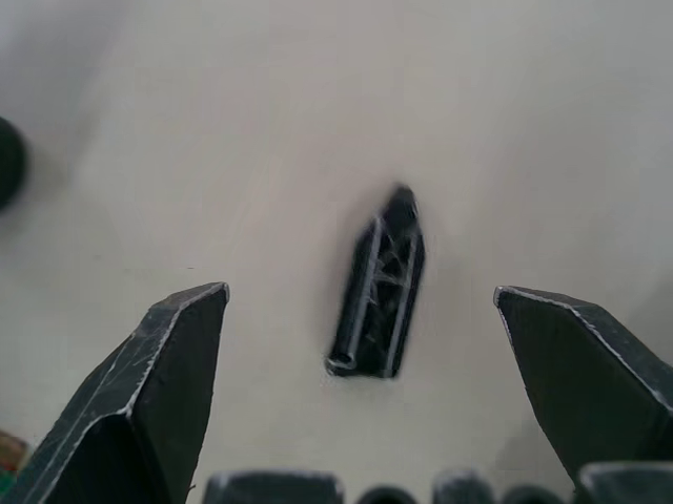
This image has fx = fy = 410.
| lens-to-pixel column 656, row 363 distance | 64 mm. |
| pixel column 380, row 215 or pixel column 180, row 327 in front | Pixel column 180, row 327. |
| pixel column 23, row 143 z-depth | 167 mm. |
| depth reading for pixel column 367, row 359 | 146 mm. |
